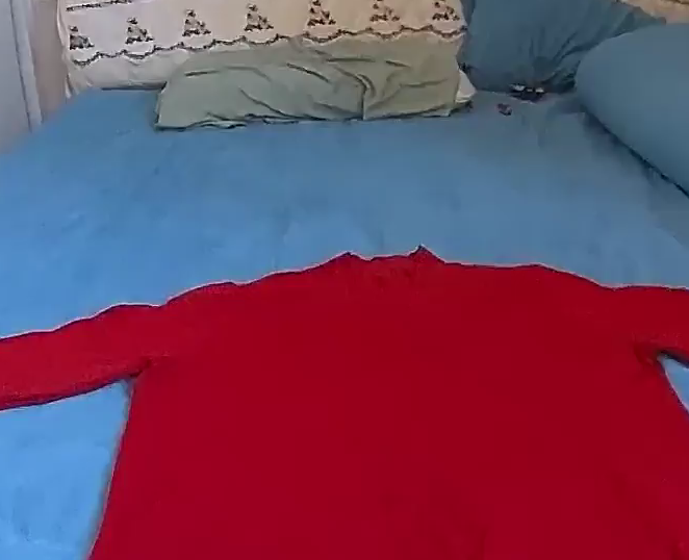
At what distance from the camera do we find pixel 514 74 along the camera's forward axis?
1.761 m

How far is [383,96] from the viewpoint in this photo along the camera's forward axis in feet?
5.144

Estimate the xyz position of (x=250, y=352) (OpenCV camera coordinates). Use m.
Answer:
(-0.084, 0.064, 0.690)

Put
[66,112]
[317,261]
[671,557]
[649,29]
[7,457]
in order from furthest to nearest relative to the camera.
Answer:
[66,112] > [649,29] > [317,261] > [7,457] > [671,557]

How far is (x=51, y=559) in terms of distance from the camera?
451 millimetres

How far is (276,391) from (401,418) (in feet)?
0.355

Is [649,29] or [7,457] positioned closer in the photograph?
[7,457]

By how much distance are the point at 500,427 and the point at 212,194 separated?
2.244 feet

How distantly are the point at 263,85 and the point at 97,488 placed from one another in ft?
3.919

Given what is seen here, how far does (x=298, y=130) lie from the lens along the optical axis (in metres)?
1.498

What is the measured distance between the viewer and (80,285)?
84.8cm

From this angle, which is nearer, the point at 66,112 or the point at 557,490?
the point at 557,490

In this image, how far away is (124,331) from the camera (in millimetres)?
737

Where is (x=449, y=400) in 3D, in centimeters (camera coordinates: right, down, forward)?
(8.4, 9.5, 61.6)

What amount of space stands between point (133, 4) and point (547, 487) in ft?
5.823

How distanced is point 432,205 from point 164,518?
2.198ft

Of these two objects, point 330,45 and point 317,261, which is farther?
point 330,45

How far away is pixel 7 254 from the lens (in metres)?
0.953

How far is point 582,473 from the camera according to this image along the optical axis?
527 mm

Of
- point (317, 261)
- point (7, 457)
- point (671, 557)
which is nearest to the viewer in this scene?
point (671, 557)

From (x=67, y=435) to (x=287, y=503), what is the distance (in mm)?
203

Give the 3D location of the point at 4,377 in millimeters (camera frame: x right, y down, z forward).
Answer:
(-310, 81, 660)

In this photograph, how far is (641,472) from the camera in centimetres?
52.6
